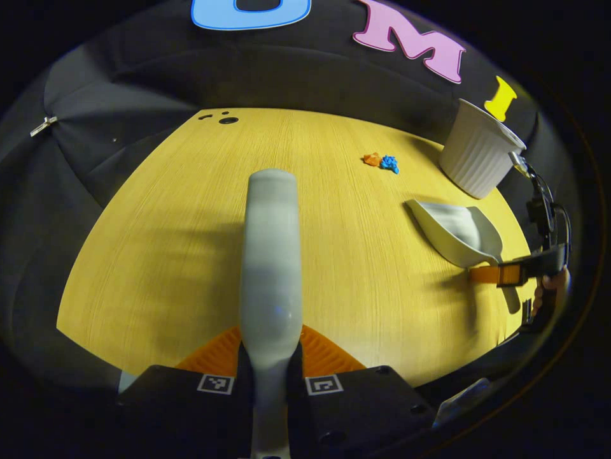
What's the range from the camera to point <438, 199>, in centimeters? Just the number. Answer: 36.9
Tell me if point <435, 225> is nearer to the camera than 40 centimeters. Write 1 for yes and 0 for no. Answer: 1
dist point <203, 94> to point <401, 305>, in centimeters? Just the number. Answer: 74.8
